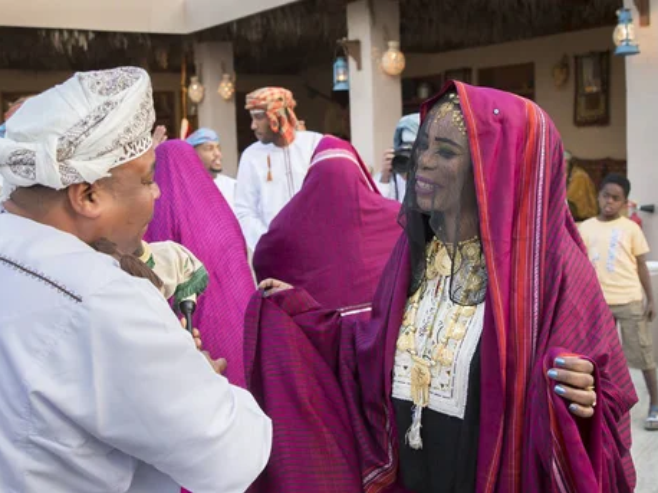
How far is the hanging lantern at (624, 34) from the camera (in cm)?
765.2
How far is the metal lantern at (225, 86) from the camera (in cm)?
1309.4
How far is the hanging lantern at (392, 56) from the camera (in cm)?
1043.8
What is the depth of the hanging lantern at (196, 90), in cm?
1340.6
